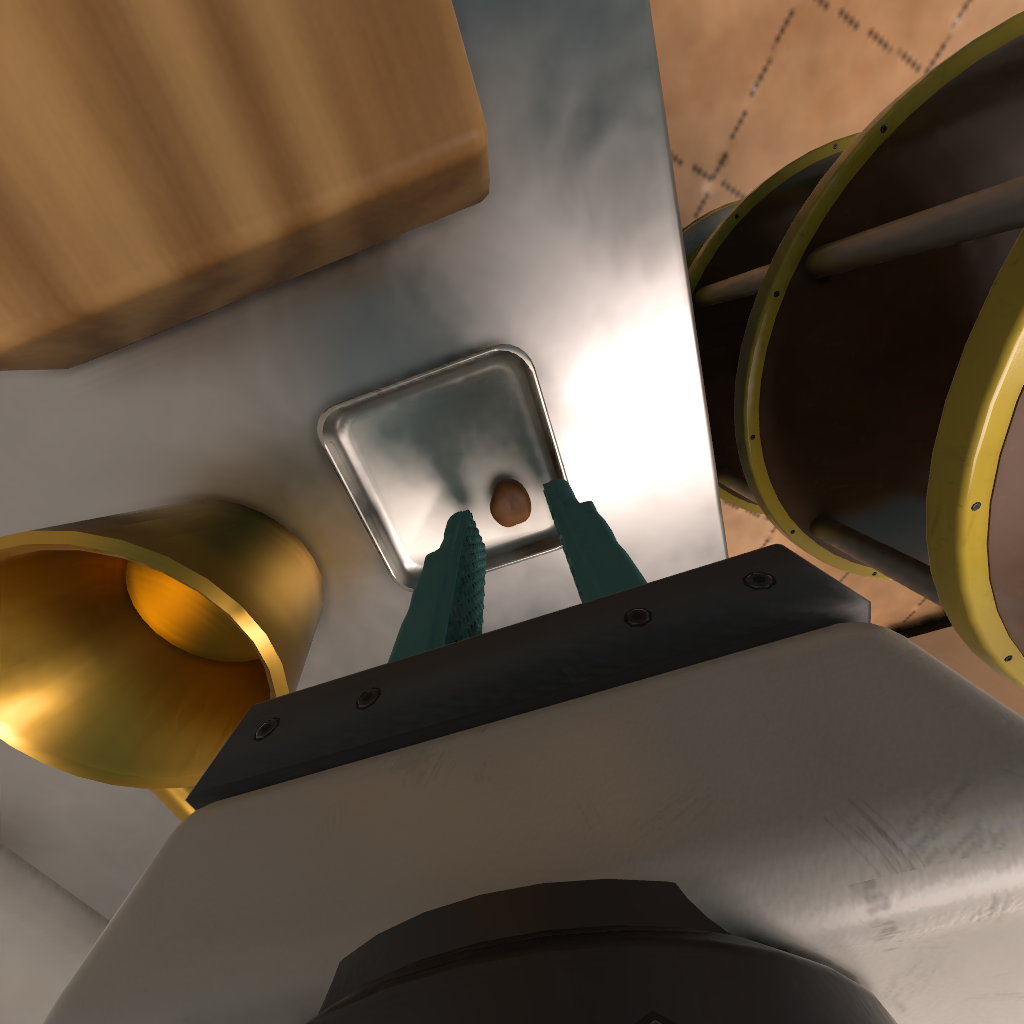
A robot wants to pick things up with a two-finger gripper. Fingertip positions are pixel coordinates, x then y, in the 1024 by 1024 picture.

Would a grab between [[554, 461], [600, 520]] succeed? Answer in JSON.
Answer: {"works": false, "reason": "misses"}

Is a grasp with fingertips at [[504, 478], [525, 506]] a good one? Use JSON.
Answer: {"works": false, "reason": "too_narrow"}

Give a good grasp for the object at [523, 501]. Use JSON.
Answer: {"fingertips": [[470, 499], [547, 492]]}

